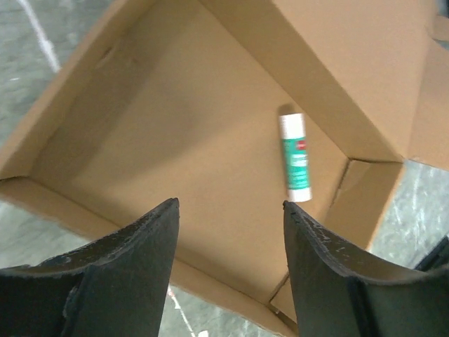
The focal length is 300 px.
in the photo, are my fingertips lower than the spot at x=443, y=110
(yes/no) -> Yes.
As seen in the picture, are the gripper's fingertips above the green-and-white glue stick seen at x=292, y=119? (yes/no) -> No.
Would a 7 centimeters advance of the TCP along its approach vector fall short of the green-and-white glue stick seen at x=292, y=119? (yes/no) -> Yes.
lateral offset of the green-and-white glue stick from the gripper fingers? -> Right by 4.9 centimeters.
